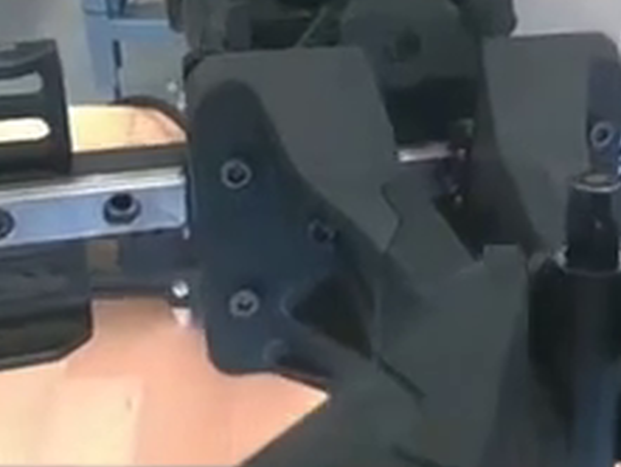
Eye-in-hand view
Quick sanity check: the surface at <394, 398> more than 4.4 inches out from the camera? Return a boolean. False
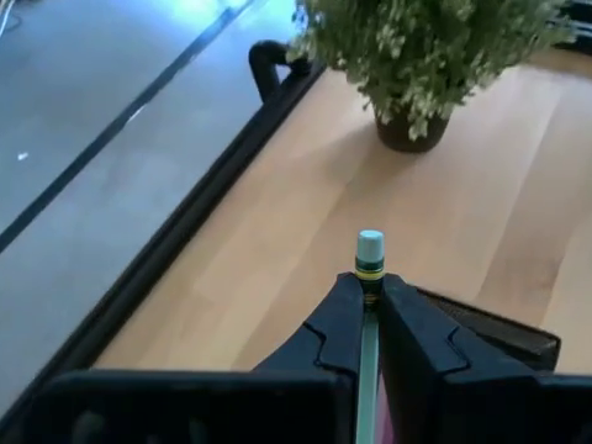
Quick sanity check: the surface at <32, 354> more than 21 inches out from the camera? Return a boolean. True
